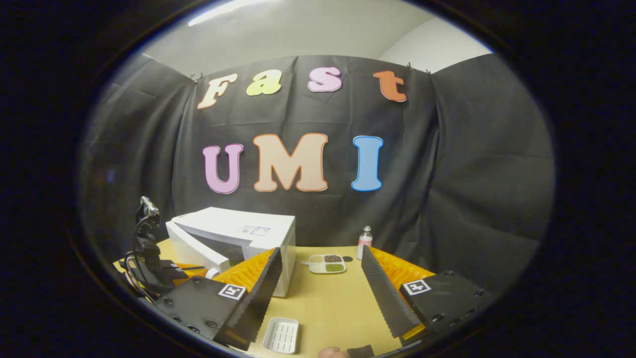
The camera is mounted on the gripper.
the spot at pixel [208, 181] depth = 29.5 inches
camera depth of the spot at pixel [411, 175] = 30.2 inches
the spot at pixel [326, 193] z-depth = 30.5 inches
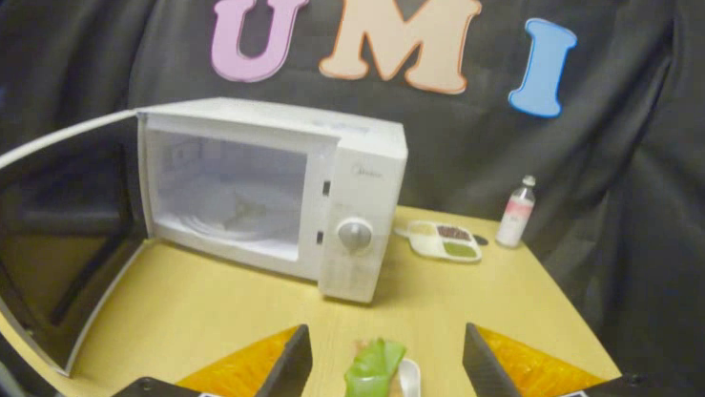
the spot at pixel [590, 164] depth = 28.1 inches
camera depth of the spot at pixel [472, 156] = 29.2 inches
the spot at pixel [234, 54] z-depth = 27.3 inches
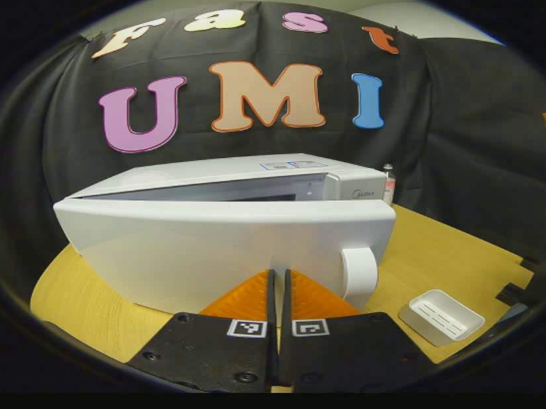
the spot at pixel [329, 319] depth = 3.0 inches
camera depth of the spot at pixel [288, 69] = 20.9 inches
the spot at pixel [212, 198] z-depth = 8.4 inches
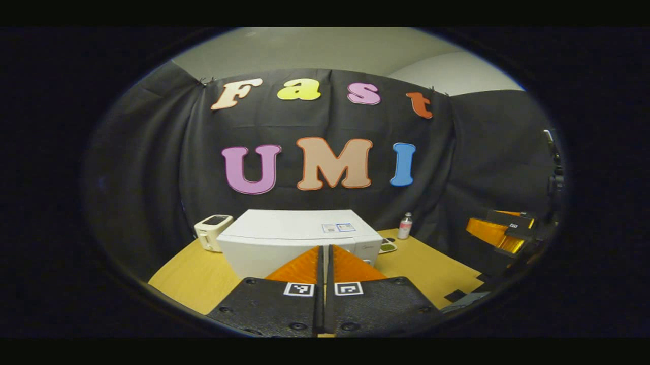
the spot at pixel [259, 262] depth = 13.2 inches
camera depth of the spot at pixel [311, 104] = 27.2 inches
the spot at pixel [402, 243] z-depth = 28.0 inches
